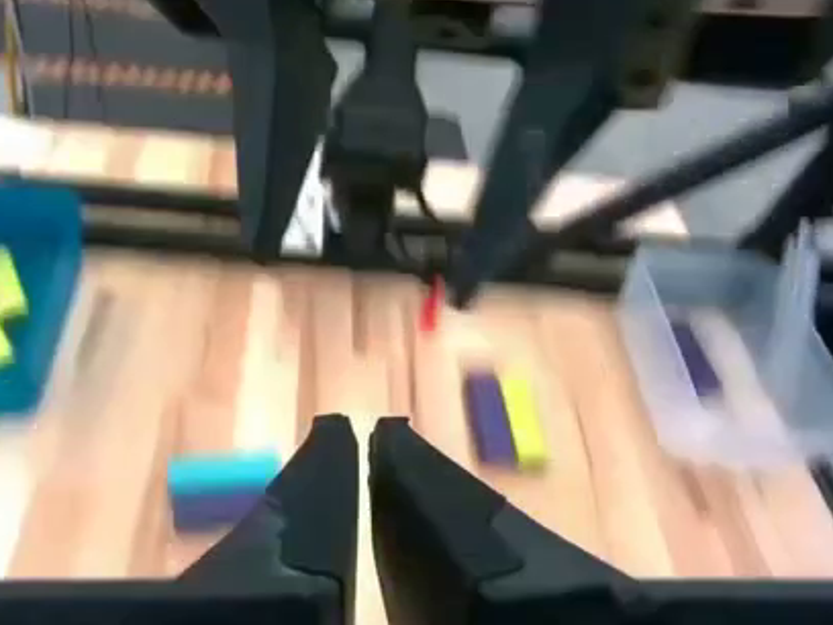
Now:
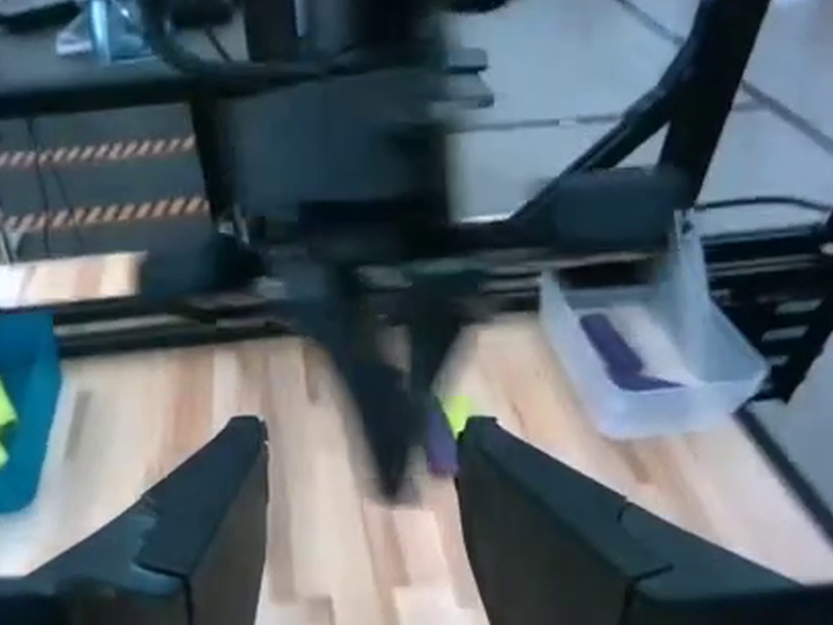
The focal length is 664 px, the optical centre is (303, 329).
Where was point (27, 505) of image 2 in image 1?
[29, 409]
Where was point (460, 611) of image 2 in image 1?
hidden
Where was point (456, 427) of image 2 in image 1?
[511, 417]
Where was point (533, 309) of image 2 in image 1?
[613, 292]
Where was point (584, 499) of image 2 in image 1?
on the gripper
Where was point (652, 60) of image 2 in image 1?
hidden
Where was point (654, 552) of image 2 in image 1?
on the gripper
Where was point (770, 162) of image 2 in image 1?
hidden
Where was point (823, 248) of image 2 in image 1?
out of view
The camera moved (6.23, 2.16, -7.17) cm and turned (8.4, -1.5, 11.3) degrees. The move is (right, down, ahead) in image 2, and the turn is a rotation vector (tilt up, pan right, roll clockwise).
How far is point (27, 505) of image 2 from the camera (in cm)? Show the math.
In image 1: (29, 409)
Lens distortion: small
Corrected for the turn = (29, 409) rotated by (-8.4, 1.5, -11.3) degrees = (71, 561)
Parallax in y = 561 − 505 = 56 px
Pixels from centre = 561 − 329 = 232 px
Depth = (focal length × move down − pixels from centre × move ahead) / parallax = (664 × 2.16 − 232 × (-7.17)) / 56 = (1434.24 − (-1663.44)) / 56 = 3097.68 / 56 = 55.3 cm
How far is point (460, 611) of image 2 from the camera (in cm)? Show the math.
In image 1: hidden, so can't triangulate
Depth by eye ≈ 45.5 cm
